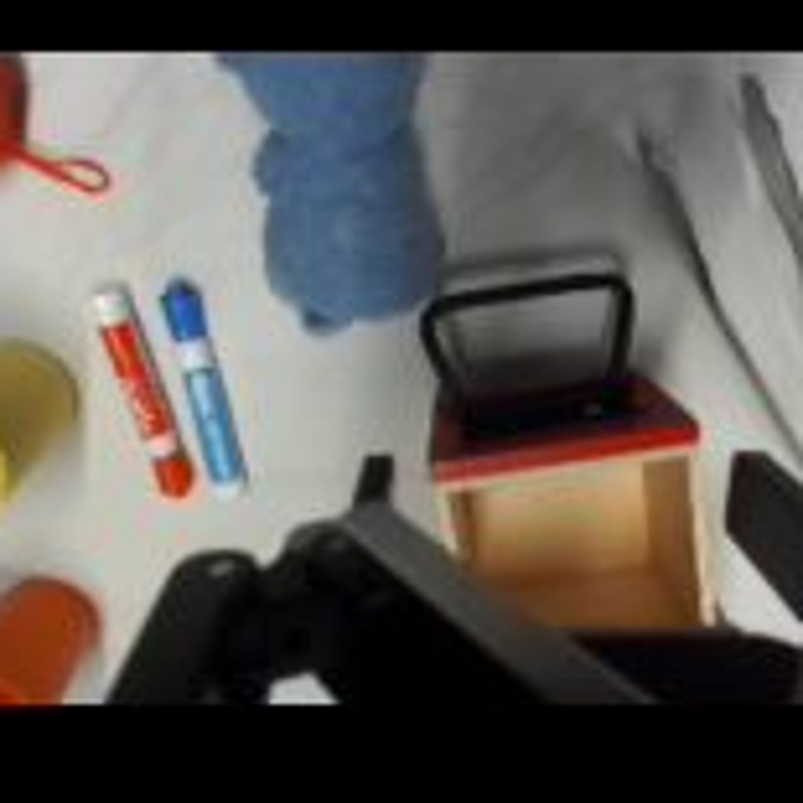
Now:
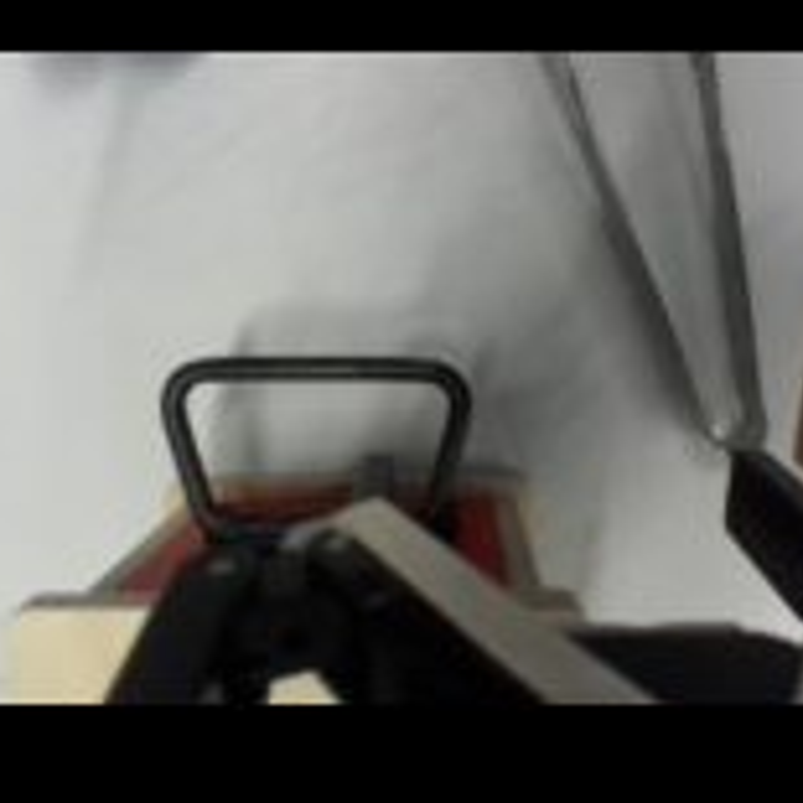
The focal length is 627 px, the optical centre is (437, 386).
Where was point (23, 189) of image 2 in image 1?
[319, 395]
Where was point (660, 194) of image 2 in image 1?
[771, 326]
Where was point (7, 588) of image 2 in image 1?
hidden
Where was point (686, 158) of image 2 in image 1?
[789, 299]
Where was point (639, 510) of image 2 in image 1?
hidden
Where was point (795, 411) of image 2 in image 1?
out of view
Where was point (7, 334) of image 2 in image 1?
[320, 484]
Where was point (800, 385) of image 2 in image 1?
out of view
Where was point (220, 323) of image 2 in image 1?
hidden
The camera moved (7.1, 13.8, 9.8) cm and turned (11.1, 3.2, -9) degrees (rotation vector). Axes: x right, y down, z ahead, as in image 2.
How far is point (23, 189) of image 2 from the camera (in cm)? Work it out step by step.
In image 1: (319, 395)
Lens distortion: small
Without the rotation = (319, 395) rotated by (-11.1, -3.2, 9) degrees = (270, 497)
Shift in y = 497 - 189 = 308 px
Pixels from centre = 497 - 386 = 111 px
Depth = (focal length × move down - pixels from centre × move ahead) / shift = (627 × 13.8 - 111 × 9.8) / 308 = (8652.6 - 1087.8) / 308 = 7564.8 / 308 = 24.6 cm
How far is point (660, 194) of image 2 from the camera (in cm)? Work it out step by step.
In image 1: (771, 326)
Lens distortion: small
Without the rotation = (771, 326) rotated by (-11.1, -3.2, 9) degrees = (726, 497)
Shift in y = 497 - 194 = 303 px
Pixels from centre = 497 - 386 = 111 px
Depth = (focal length × move down - pixels from centre × move ahead) / shift = (627 × 13.8 - 111 × 9.8) / 303 = (8652.6 - 1087.8) / 303 = 7564.8 / 303 = 25.0 cm
